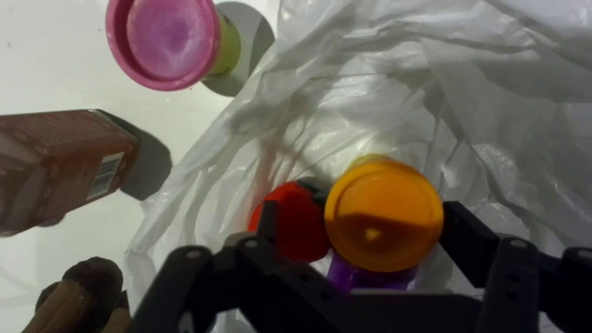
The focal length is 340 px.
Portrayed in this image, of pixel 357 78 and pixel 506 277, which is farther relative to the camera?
pixel 357 78

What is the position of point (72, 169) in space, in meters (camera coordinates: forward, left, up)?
(0.163, 0.108, 0.000)

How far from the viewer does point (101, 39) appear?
208 millimetres

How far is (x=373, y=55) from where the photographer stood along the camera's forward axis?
17.4 centimetres

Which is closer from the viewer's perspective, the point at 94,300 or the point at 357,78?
the point at 357,78

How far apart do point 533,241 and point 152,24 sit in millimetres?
221

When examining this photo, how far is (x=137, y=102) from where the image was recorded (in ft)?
0.703

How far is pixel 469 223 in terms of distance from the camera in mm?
136

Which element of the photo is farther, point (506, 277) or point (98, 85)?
point (98, 85)

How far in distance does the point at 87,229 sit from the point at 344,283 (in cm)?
18.8

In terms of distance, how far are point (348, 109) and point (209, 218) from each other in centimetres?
9.8

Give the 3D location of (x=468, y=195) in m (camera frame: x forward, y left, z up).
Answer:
(0.189, -0.095, -0.015)

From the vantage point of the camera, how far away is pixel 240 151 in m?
0.173

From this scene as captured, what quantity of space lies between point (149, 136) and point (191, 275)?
145 millimetres

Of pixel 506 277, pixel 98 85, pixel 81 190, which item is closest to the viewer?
pixel 506 277

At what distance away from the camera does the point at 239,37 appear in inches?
7.62

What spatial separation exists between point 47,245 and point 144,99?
14.1 cm

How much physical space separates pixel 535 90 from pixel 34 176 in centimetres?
22.5

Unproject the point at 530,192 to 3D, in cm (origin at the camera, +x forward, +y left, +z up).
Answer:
(17.7, -12.2, -1.2)

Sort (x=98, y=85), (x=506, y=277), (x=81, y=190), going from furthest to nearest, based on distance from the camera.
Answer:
(x=98, y=85), (x=81, y=190), (x=506, y=277)

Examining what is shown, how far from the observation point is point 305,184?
187 millimetres

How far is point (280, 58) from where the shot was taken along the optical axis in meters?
0.129

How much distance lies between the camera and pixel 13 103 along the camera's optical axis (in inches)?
9.03
